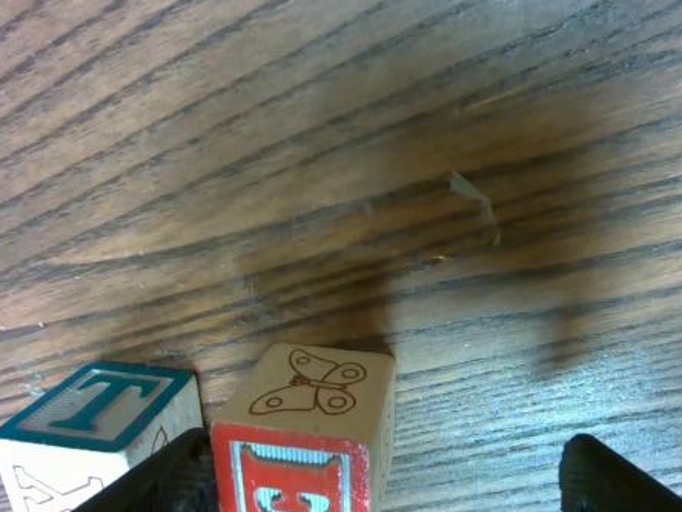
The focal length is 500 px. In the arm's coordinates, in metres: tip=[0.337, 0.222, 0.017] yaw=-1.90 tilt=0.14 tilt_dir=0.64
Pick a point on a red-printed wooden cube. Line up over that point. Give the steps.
Red-printed wooden cube: pixel (294, 469)
Where the gripper would land: (403, 440)
Gap right in the picture ≈ -0.017 m
Gap up in the picture ≈ 0.004 m
Picture right, in the arm's axes = (cos(yaw), sin(yaw)) = (cos(-1.90), sin(-1.90)) = (-0.323, -0.946)
Picture up, in the arm's axes = (-sin(yaw), cos(yaw)) = (0.946, -0.323)
Move = gap right * picture right + gap up * picture up = -0.017 * (-0.323, -0.946) + 0.004 * (0.946, -0.323) = (0.009, 0.015) m
New position = tip + move = (0.337, 0.222) + (0.009, 0.015) = (0.346, 0.237) m
Distance to move = sqrt(0.009^2 + 0.015^2) = 0.017 m
Lined up already (within 0.02 m)? 0.017 < 0.02, so yes
